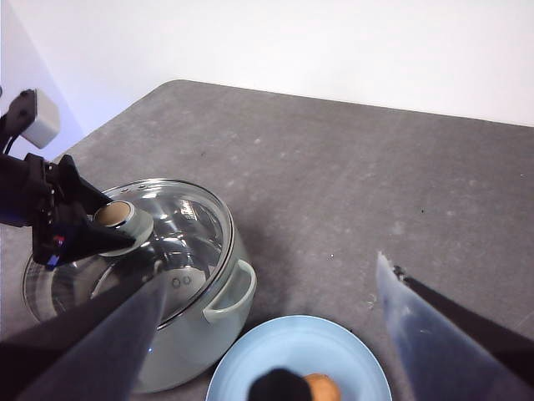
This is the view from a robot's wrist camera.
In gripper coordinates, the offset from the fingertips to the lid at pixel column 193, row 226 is 11.6 cm to the left, 16.3 cm down and 38.0 cm forward.
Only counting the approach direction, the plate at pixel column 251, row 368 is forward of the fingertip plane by 23.3 cm.
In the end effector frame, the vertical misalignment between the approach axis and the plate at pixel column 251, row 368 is 27.9 cm down.
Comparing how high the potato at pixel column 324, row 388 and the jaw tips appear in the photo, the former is lower.
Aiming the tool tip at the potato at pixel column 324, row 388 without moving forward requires 5.1 cm to the right and 23.9 cm down.
